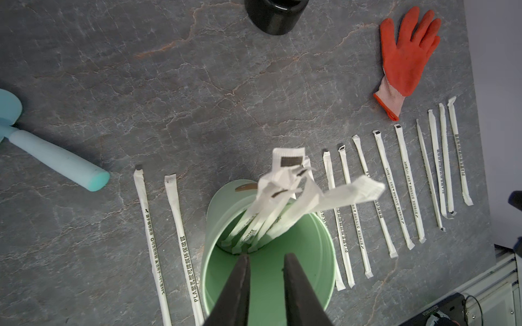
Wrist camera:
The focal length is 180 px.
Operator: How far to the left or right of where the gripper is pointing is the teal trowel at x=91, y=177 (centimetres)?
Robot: Left 19.2 cm.
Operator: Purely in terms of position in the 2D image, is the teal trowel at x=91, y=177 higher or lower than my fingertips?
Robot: Higher.
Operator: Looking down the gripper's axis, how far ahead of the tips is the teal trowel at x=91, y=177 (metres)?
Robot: Approximately 0.113 m.
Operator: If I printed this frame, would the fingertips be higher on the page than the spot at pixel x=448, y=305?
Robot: Yes.
